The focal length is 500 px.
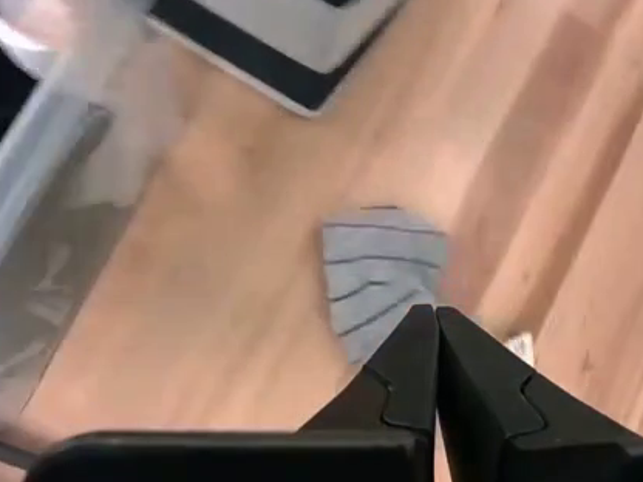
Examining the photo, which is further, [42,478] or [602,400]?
[602,400]

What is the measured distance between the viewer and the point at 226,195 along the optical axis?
0.332 meters

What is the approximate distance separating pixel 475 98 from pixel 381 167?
85 mm

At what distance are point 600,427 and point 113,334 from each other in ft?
1.014

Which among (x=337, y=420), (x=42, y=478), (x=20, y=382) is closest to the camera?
(x=42, y=478)

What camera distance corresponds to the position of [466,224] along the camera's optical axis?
0.328 m

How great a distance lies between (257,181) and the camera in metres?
0.333

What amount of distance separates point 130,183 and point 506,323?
0.258m

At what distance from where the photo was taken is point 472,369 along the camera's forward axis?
0.072 m

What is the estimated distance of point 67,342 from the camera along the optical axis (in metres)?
0.318

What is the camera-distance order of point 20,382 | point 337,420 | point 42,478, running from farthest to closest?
point 20,382 > point 337,420 > point 42,478

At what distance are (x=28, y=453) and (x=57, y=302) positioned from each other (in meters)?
0.087

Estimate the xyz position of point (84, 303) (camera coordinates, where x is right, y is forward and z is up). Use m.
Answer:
(-0.142, 0.322, -0.038)

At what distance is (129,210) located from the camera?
33.0 centimetres

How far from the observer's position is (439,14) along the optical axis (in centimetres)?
34.9

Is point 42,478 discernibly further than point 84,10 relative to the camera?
No

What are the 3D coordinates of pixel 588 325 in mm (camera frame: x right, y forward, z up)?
(181, 318, -57)

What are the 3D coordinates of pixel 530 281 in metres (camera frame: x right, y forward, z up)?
(0.142, 0.322, -0.028)

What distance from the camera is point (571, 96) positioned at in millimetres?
340

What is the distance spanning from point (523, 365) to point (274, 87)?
29.6 cm

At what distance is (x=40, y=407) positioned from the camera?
0.312 m

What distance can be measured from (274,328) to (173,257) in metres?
0.077

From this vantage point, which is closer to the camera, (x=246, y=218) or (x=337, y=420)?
(x=337, y=420)
